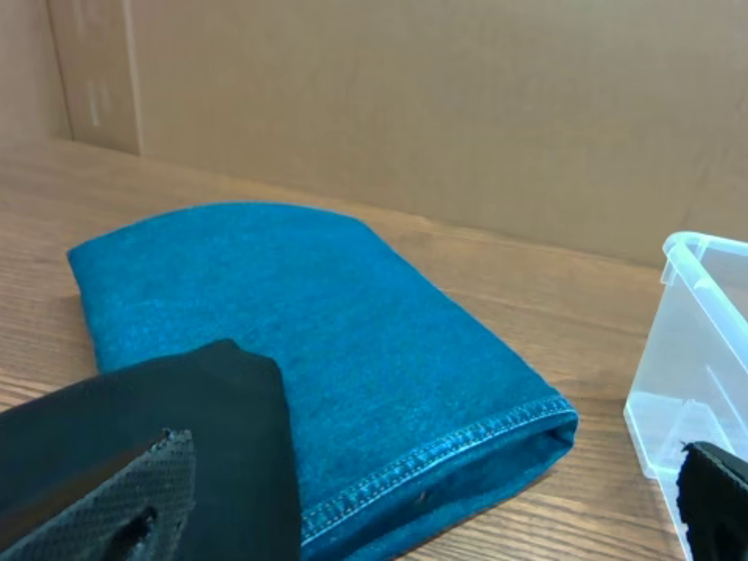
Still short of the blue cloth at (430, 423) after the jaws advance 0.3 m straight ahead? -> No.
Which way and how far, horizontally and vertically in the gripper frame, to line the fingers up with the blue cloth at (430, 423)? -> 0.002 m left and 0.105 m down.
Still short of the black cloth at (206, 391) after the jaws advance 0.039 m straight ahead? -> Yes.
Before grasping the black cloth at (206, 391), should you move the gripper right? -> No.
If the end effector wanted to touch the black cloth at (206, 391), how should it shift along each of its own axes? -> 0.094 m left, 0.060 m down and 0.096 m forward.
